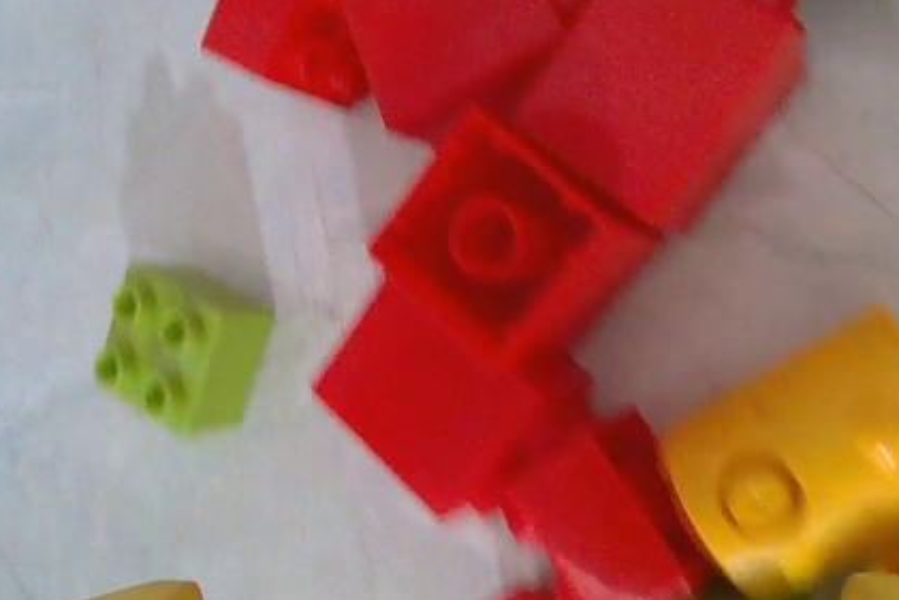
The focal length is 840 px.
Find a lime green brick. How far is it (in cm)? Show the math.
Location: (182, 355)
Edges: (111, 327), (255, 375)
Size in pixels = √((255 - 111)² + (375 - 327)²) = 152 px
Real size ≈ 3.6 cm
Distance from the camera = focal length × real size / size in pixels = 840 × 3.6 / 152 = 19.9 cm
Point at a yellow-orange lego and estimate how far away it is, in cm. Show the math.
Location: (842, 451)
Edges: (771, 374), (874, 549)
Size in pixels = √((874 - 771)² + (549 - 374)²) = 203 px
Real size ≈ 3.2 cm
Distance from the camera = focal length × real size / size in pixels = 840 × 3.2 / 203 = 13.2 cm
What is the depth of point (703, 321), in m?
0.165
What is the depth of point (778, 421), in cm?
13.4
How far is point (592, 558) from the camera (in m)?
0.142
